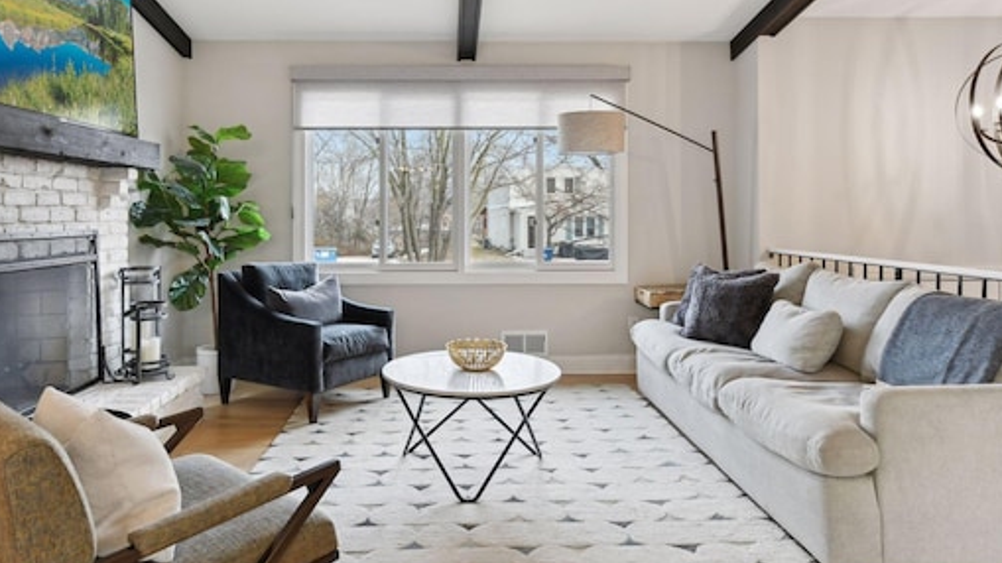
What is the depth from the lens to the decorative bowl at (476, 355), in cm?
325.8
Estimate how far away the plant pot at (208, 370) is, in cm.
459.8
